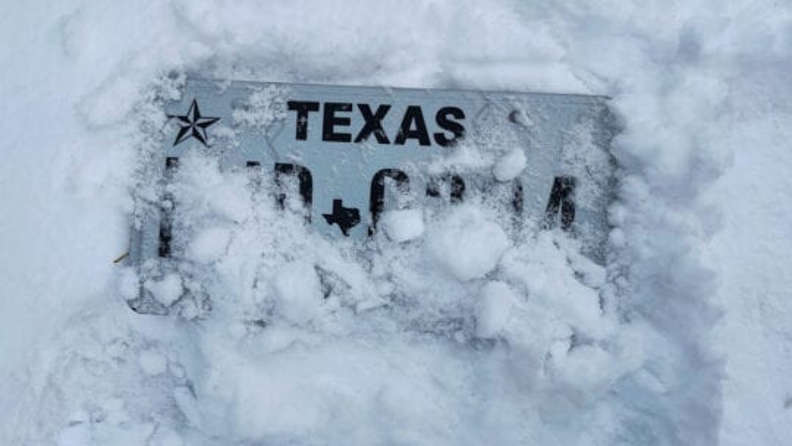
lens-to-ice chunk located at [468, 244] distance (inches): 20
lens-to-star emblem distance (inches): 21
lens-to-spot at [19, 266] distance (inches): 21
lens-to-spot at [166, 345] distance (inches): 21
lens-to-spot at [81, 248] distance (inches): 21
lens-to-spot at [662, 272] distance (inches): 19
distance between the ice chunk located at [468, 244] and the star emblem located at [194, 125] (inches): 8
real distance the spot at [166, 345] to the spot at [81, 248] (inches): 4
